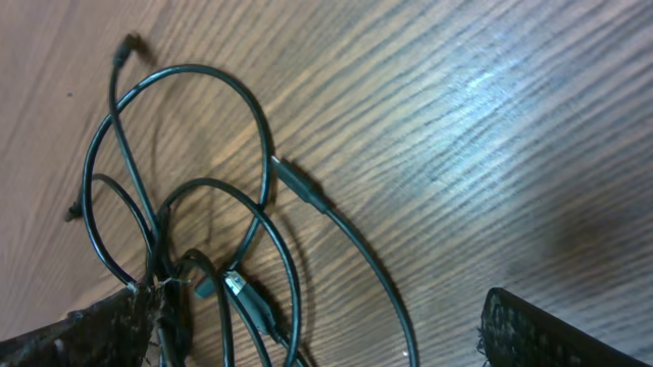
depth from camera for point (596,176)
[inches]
4.5 inches

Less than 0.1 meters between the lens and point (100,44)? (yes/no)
no

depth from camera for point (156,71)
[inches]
8.8 inches

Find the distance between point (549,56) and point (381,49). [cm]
6.5 centimeters

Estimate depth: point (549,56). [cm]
11.8 centimeters

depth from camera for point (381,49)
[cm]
14.9 centimeters

